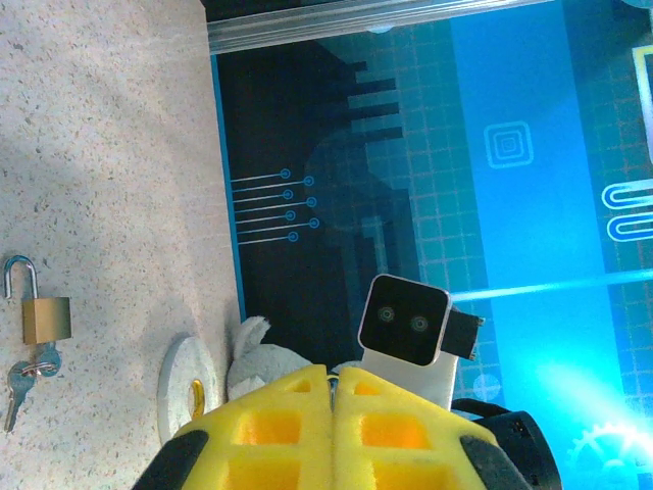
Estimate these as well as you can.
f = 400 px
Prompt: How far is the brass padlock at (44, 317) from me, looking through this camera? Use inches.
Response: 8.4 in

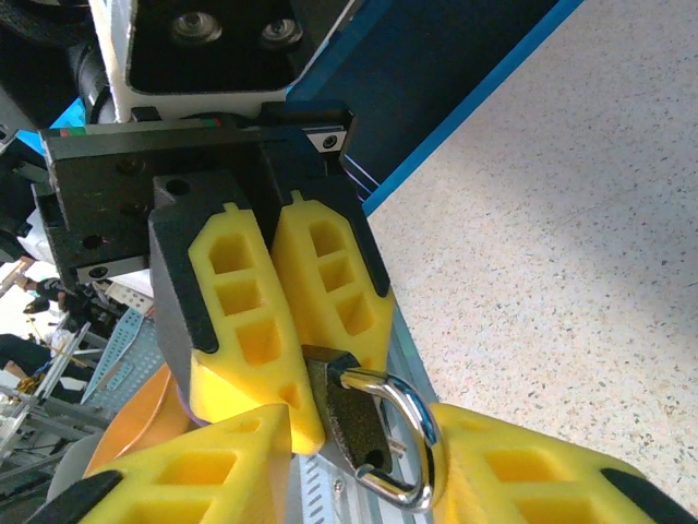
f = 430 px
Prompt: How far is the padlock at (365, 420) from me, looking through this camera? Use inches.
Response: 3.9 in

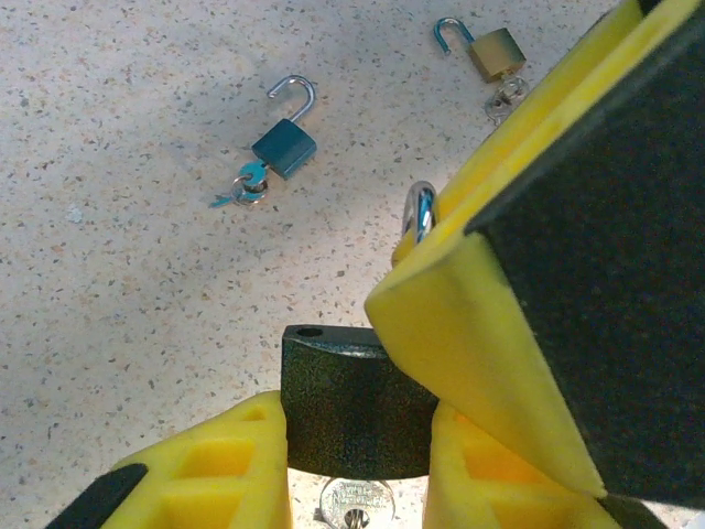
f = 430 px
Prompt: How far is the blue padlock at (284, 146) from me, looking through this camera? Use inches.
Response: 8.7 in

